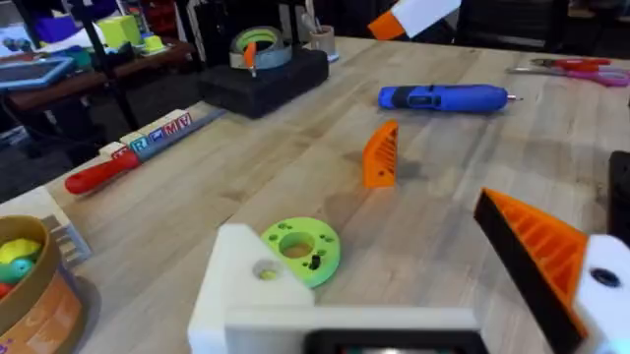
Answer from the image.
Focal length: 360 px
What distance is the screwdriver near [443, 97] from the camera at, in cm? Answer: 58.6
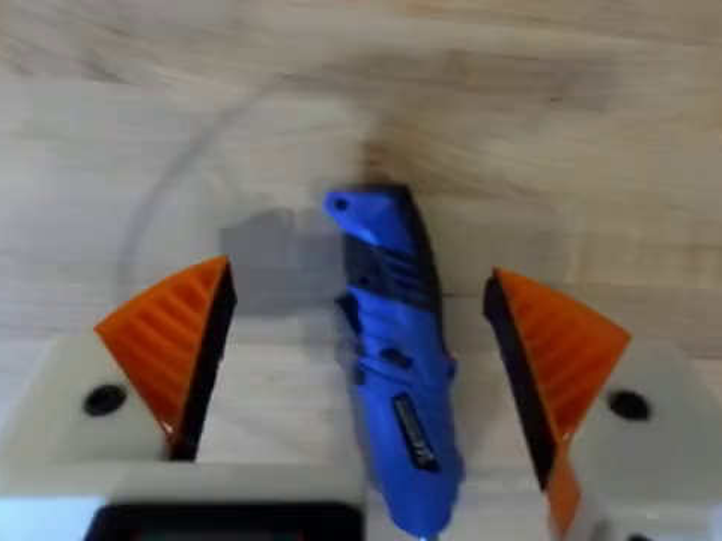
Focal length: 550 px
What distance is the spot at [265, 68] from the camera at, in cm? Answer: 27.6
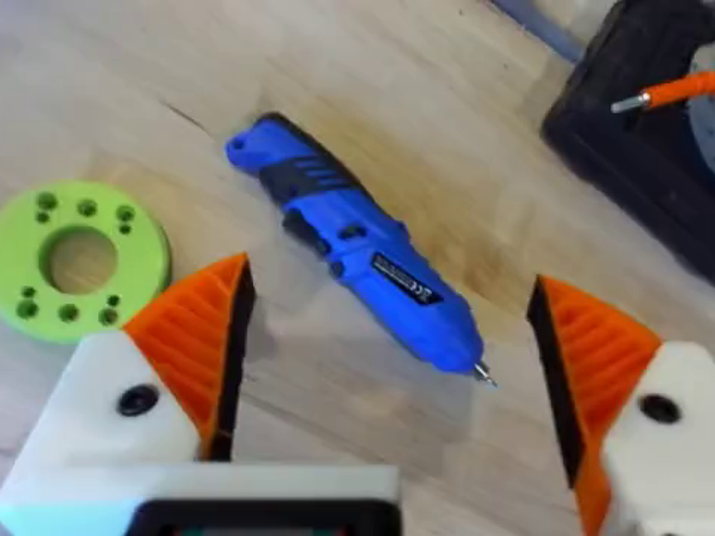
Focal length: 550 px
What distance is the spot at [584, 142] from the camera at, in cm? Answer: 39.5
